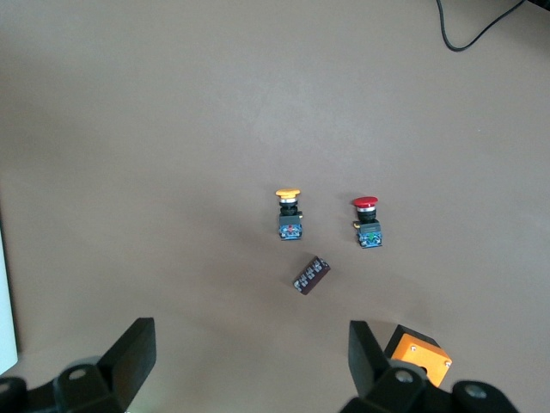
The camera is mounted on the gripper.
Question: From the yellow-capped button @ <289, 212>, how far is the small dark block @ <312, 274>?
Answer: 10.8 cm

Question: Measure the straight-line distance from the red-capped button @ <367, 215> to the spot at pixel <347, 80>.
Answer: 21.6 cm

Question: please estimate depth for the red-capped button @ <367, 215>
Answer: 52.7 cm

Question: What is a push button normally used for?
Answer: Switching a machine or circuit

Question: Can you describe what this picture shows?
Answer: A view down onto a plain grey-beige surface with a few small electrical-looking parts in the middle, dark gripper parts along the bottom edge, and an orange and black object at the lower right.

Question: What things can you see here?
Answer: A yellow-capped button, a red-capped button, a small dark block, an orange and black object, a dark cable, a pale object at the left edge and dark gripper parts.

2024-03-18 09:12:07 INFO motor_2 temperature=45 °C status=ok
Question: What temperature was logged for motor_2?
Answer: 45 °C

